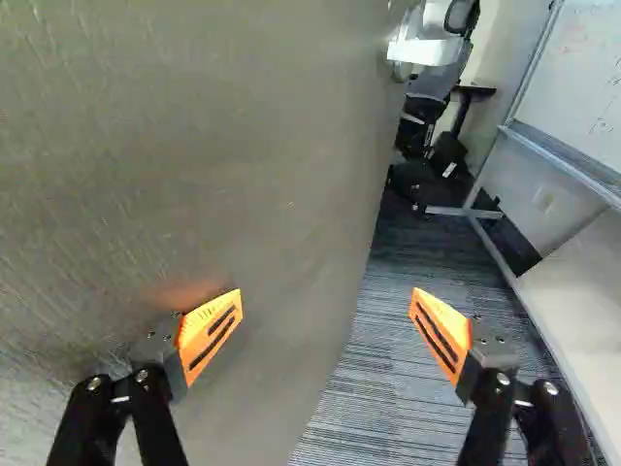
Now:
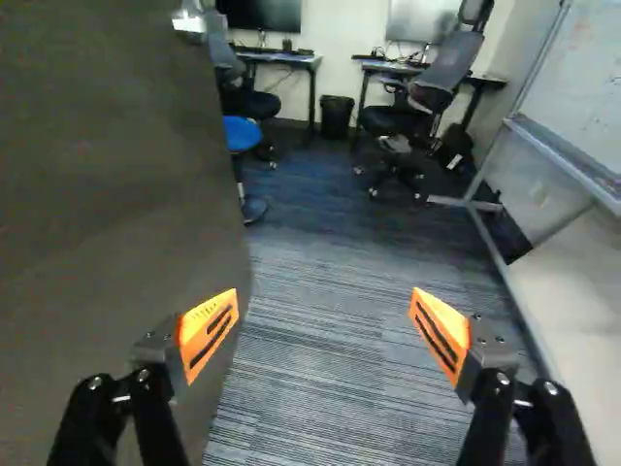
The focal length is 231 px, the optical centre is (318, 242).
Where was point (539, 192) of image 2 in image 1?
[542, 199]
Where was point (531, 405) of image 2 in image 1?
on the gripper
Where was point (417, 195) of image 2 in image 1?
[415, 207]
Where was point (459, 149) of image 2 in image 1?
[452, 157]
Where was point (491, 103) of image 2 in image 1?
[482, 110]
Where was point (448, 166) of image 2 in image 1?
[443, 174]
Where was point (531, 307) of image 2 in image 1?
[547, 323]
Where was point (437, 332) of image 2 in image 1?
on the gripper
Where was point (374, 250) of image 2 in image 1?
[375, 269]
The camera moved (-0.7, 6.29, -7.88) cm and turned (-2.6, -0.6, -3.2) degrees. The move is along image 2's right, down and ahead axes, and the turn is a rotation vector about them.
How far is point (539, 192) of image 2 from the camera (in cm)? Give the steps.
Match in image 1: (542, 199)
Lens distortion: small
Without the rotation = (542, 199) rotated by (2.6, 0.6, 3.2) degrees = (551, 200)
Disparity in x = 551 − 539 = 12 px
Pixels from centre = 551 − 318 = 233 px
Depth = (focal length × move right − pixels from centre × move ahead) / disparity = (231 × (-0.7) − 233 × (-7.88)) / 12 = (-161.7 − (-1836.04)) / 12 = 1674.34 / 12 = 139.5 cm
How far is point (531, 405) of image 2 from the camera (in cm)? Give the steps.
Match in image 1: it moves with the camera, so can't triangulate
Depth ≈ 9.8 cm
